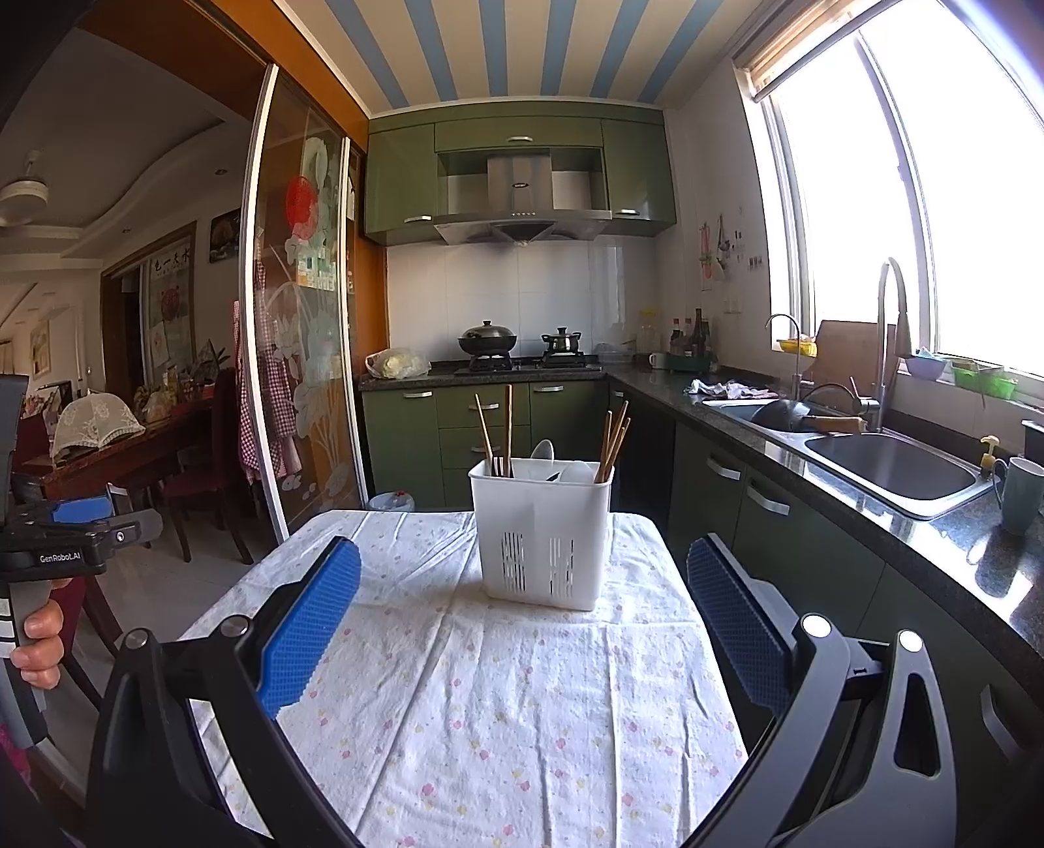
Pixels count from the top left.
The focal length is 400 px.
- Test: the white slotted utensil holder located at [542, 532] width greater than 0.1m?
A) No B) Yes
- B
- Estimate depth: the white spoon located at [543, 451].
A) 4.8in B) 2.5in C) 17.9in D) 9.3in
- C
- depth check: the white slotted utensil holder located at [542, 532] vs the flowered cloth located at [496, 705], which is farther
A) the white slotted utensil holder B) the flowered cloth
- A
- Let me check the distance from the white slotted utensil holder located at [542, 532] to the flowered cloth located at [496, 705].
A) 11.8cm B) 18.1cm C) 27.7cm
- B
